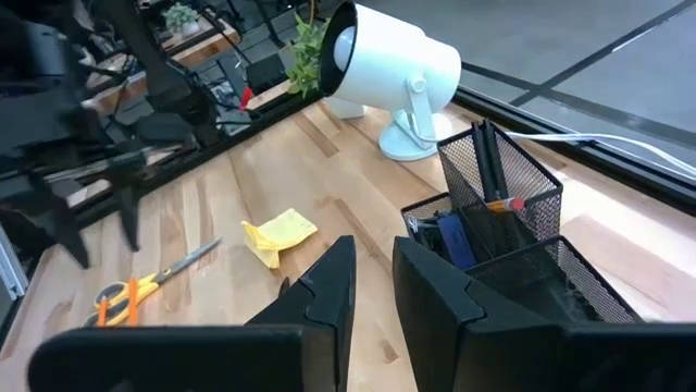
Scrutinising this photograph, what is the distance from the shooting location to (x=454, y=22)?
2982 millimetres

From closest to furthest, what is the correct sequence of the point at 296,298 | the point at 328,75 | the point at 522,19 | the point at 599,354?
1. the point at 599,354
2. the point at 296,298
3. the point at 328,75
4. the point at 522,19

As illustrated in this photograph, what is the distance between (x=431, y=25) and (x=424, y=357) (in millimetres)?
3462

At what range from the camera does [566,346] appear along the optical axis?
38mm

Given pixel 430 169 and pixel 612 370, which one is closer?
pixel 612 370

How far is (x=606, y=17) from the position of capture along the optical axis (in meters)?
2.224

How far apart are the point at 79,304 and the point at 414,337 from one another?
0.568 meters

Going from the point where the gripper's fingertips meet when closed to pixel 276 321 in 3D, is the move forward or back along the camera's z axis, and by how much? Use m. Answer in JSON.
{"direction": "back", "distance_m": 0.051}

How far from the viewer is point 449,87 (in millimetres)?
425

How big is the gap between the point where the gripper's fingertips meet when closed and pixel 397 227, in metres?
0.292

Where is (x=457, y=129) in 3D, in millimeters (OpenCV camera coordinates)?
(153, -87, 488)

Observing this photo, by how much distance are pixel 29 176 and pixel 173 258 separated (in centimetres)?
24.3

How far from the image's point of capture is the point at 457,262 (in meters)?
0.312

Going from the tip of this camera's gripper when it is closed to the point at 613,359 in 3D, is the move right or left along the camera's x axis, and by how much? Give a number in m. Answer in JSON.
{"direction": "right", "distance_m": 0.016}

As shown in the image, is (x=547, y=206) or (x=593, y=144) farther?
(x=593, y=144)

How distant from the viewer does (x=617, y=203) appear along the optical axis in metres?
0.327

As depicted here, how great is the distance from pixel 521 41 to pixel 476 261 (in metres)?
2.553

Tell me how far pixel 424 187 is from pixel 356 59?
169mm

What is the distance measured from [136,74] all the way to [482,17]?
2.592 meters

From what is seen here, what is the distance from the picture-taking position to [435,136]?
444 mm

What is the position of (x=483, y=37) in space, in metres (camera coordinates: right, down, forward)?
(1.011, -1.142, 2.595)

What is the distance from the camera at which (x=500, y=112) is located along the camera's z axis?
18.00 inches

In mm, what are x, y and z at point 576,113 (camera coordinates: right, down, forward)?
(1107, -377, 1682)

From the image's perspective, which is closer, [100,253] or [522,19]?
[100,253]

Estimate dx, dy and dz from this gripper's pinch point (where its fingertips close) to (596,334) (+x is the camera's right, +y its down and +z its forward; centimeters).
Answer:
(1.5, -0.4, -7.4)

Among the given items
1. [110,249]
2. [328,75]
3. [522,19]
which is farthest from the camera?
[522,19]

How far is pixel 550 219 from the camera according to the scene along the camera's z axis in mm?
254
